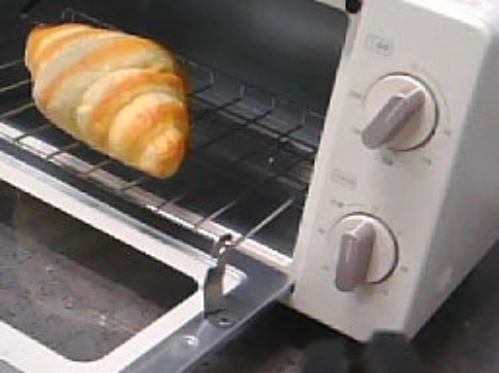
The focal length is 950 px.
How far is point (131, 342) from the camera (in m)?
0.429
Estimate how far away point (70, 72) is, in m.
0.498
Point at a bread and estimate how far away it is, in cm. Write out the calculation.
Position in the image: (109, 86)
Edge pixels: (87, 142), (131, 36)
Size in pixels = √((131 − 87)² + (142 − 36)²) = 115 px
Physical size ≈ 6.4 cm
Distance = focal length × physical size / size in pixels = 950 × 6.4 / 115 = 52.9 cm
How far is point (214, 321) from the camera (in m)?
0.453
